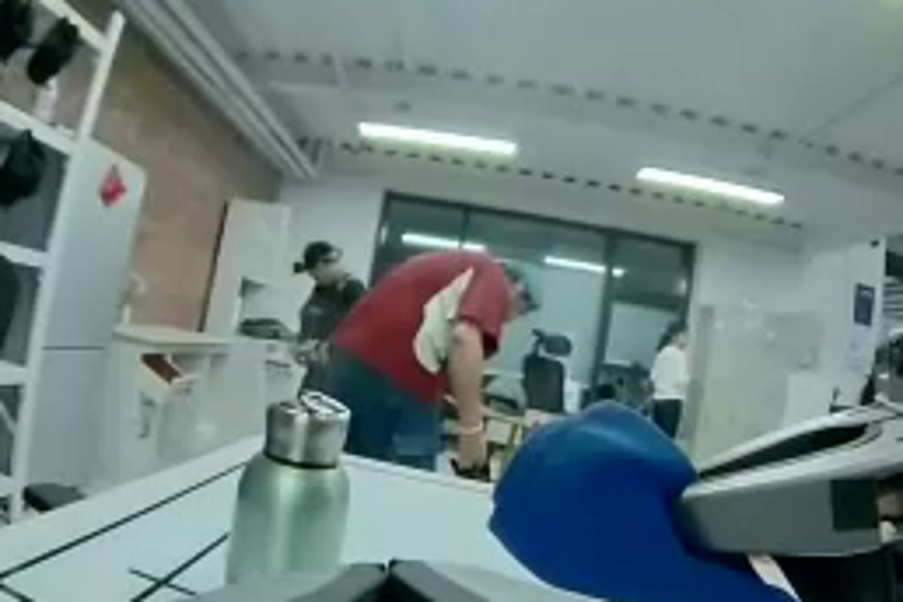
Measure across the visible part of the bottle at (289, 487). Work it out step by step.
True size ≈ 7.0 cm
Edge pixels: (238, 483), (347, 492)
Size in pixels = √((347 - 238)² + (492 - 483)²) = 109 px
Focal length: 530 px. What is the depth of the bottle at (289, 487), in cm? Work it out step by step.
Distance from the camera = focal length · true size / size in pixels = 530 · 7.0 / 109 = 34.0 cm
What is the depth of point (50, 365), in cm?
189.1
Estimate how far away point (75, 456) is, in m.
2.11
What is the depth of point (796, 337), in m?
4.58
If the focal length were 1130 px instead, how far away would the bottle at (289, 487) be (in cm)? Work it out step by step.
Distance from the camera = focal length · true size / size in pixels = 1130 · 7.0 / 109 = 72.6 cm
